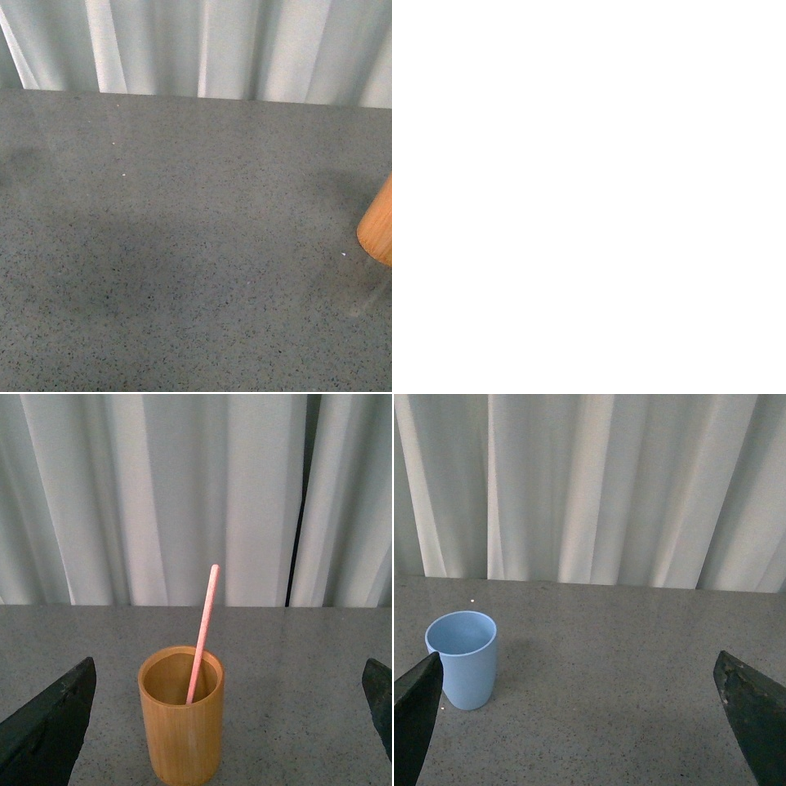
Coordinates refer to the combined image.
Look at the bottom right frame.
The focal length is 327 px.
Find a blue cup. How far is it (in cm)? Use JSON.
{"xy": [462, 659], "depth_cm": 34.0}
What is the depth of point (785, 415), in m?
0.493
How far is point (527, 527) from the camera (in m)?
0.630
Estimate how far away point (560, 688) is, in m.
0.441
